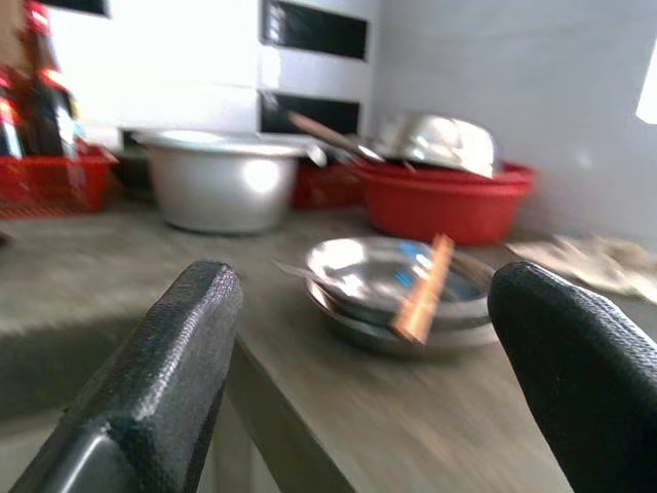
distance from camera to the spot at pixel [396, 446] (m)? It's roughly 0.225 m from the lens.
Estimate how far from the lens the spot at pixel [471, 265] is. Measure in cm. It's 37.0 cm away.
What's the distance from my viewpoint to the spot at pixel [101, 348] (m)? It's about 0.334 m away.
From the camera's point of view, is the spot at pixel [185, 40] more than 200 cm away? No
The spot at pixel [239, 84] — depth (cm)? Its depth is about 88.6 cm.
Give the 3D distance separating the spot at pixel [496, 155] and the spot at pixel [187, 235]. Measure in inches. Close to 17.7 in.
